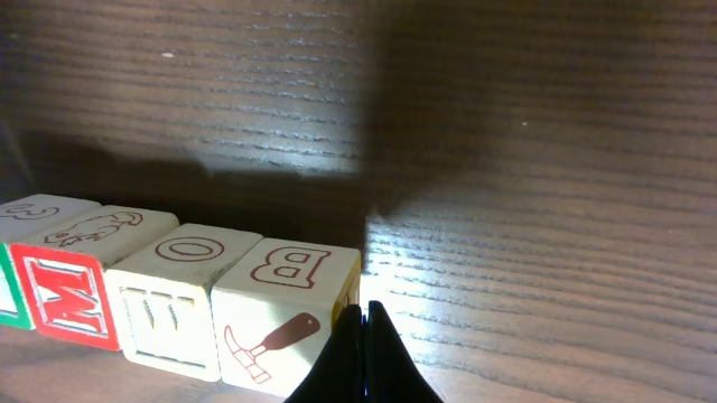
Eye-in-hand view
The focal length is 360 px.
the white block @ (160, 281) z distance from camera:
8.9 cm
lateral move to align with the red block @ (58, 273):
7.9 cm to the left
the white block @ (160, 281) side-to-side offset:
4.8 cm to the left
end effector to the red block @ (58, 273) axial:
0.7 cm
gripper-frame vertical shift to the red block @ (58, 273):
1.3 cm up
